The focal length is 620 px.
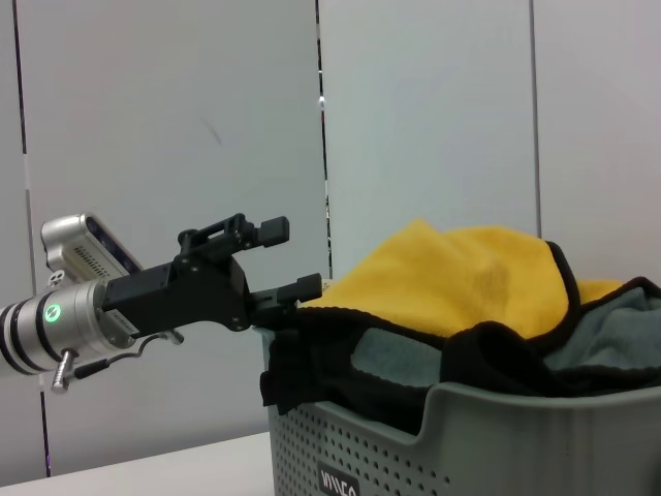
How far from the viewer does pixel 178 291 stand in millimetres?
441

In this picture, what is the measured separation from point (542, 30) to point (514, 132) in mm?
99

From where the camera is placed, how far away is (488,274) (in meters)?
0.49

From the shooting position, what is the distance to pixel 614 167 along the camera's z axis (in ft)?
1.77

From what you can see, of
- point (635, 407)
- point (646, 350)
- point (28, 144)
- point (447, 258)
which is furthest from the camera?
point (28, 144)

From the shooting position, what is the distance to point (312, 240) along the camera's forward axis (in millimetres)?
930

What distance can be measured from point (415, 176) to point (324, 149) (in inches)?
7.73

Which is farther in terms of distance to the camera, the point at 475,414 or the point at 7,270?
the point at 7,270

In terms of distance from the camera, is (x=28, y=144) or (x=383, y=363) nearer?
(x=383, y=363)

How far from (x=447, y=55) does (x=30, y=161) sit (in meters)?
0.50

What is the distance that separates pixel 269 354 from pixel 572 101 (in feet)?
1.17

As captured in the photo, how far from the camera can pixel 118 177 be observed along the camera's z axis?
79.6 cm

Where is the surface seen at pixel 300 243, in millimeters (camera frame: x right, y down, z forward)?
(-55, -9, 920)

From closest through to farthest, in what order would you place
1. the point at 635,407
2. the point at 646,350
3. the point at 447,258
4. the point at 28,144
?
1. the point at 635,407
2. the point at 646,350
3. the point at 447,258
4. the point at 28,144

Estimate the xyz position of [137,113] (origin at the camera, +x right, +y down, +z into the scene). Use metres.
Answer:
(-0.253, -0.174, 0.800)

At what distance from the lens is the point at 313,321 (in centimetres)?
47.8

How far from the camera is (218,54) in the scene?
0.84 m

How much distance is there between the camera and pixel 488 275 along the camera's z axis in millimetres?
490

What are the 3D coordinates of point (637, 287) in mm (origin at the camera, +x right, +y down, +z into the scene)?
(219, 28, 460)

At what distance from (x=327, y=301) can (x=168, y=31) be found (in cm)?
48.4

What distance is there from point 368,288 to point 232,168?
0.41 metres

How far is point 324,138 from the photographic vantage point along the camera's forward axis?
36.22 inches

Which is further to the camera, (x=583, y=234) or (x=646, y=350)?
(x=583, y=234)
